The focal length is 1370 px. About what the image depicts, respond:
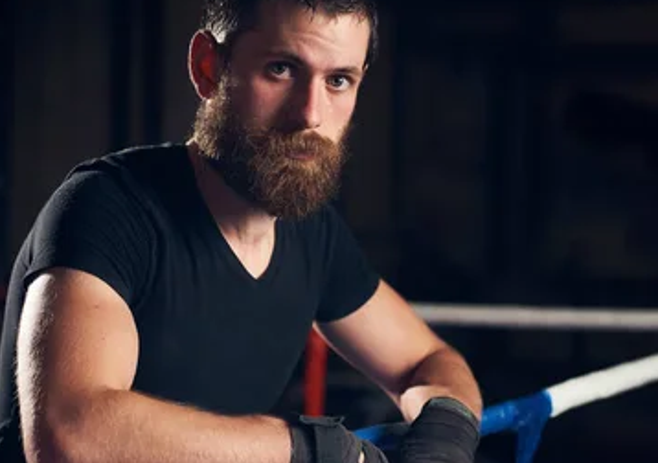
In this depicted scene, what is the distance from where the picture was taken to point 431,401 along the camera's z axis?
64.3 inches

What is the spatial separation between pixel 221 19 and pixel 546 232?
739 cm

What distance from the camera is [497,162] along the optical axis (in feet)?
29.0

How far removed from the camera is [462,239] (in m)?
9.12

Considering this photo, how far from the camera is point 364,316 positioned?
194cm

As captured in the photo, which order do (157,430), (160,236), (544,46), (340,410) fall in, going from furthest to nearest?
(544,46) → (340,410) → (160,236) → (157,430)

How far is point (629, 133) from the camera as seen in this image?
28.4 feet

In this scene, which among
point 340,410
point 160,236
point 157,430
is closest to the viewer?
point 157,430

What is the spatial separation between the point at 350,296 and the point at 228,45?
0.43 metres

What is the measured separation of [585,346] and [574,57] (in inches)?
74.4

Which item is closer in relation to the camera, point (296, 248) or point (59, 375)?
point (59, 375)

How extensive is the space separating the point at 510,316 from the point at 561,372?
5.19 m

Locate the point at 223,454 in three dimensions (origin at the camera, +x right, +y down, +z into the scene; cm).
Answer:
(-10, 20, 124)

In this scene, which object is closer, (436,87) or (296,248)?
(296,248)

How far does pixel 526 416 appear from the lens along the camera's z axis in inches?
65.1

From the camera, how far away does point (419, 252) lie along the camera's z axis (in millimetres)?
8245

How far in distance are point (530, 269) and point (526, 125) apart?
924 millimetres

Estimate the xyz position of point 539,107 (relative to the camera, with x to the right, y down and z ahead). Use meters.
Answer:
(1.36, -0.80, 8.86)

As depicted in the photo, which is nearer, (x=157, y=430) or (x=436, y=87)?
(x=157, y=430)

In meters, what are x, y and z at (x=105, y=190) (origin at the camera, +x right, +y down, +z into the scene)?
(-0.25, -0.05, 1.52)

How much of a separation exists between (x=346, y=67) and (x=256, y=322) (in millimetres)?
330

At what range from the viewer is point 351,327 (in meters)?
1.93

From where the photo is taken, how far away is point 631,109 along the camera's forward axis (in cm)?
865
